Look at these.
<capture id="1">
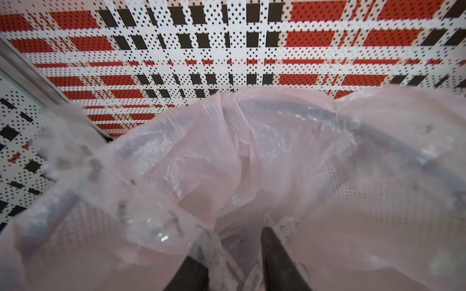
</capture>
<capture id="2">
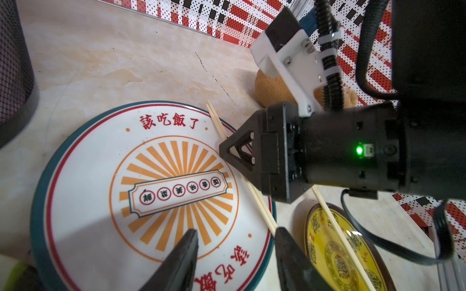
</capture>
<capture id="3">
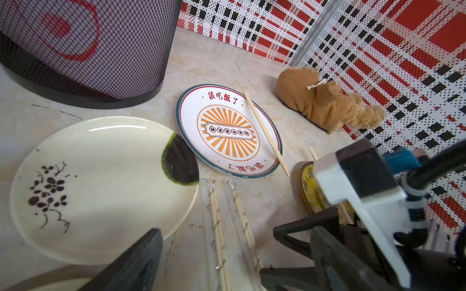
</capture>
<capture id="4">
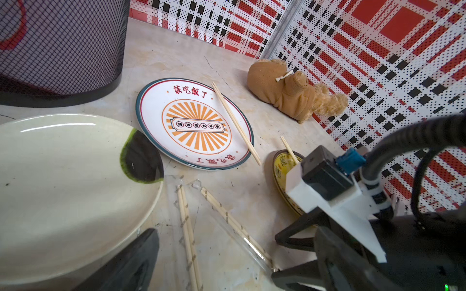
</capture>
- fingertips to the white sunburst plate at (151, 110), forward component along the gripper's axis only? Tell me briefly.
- That'd be 0.180 m.
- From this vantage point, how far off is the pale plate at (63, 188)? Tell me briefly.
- Roughly 0.151 m.
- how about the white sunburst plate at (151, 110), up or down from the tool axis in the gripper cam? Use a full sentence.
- Shift up, then it points at the white sunburst plate at (151, 110).
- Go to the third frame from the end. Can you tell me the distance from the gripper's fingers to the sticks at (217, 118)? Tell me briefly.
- roughly 0.154 m
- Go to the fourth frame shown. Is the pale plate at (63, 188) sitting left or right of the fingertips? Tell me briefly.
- Left, as far as I can tell.
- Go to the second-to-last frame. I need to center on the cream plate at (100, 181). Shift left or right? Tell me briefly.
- That's left.
